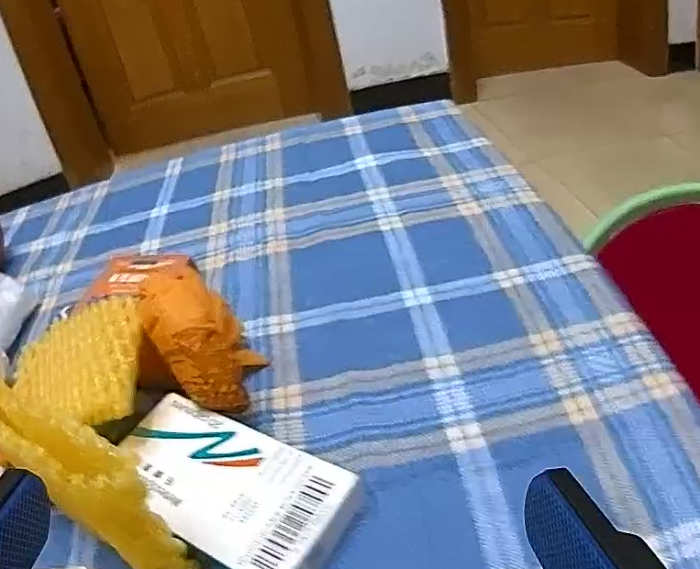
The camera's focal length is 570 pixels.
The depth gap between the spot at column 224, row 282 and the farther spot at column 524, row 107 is 150.2 centimetres.
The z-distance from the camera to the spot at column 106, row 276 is 25.1 centimetres.
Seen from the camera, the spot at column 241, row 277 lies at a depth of 31.0 centimetres.
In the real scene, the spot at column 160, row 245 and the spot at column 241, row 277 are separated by 8.1 centimetres, point to point.
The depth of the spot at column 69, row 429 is 13.4 centimetres.
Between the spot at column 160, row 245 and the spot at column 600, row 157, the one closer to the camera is the spot at column 160, row 245.
